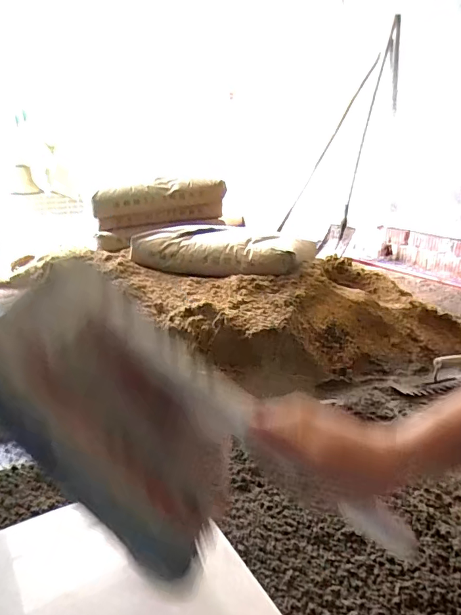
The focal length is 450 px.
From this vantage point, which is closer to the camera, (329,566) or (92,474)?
(92,474)

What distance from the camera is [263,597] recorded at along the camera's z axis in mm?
581

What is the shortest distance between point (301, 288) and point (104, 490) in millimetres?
1239

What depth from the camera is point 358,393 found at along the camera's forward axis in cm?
125.3

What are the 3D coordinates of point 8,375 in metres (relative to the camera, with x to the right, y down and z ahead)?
(-0.121, 0.037, 0.245)

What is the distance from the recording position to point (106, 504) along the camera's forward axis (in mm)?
276

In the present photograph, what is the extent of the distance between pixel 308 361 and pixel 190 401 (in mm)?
976

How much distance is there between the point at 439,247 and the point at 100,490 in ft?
8.67

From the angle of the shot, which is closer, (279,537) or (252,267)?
(279,537)

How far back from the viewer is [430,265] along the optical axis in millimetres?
2554

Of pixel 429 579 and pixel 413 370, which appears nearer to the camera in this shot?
pixel 429 579

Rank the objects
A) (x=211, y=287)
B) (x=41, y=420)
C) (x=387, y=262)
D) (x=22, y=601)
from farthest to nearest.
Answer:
1. (x=387, y=262)
2. (x=211, y=287)
3. (x=22, y=601)
4. (x=41, y=420)

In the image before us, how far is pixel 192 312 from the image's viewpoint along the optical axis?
136.6 cm

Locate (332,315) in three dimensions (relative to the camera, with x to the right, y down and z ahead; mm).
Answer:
(324, 26, 1431)

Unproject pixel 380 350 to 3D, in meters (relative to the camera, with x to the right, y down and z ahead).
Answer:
(0.471, 0.135, 1.416)

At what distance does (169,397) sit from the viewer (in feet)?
1.06

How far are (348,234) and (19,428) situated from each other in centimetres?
254.0

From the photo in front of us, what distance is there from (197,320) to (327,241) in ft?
5.09

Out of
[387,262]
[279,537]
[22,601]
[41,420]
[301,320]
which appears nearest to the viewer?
[41,420]

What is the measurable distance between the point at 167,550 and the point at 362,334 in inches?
49.42

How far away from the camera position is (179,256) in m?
1.67

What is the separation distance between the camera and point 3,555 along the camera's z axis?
63.4cm

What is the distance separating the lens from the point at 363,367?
1343 millimetres
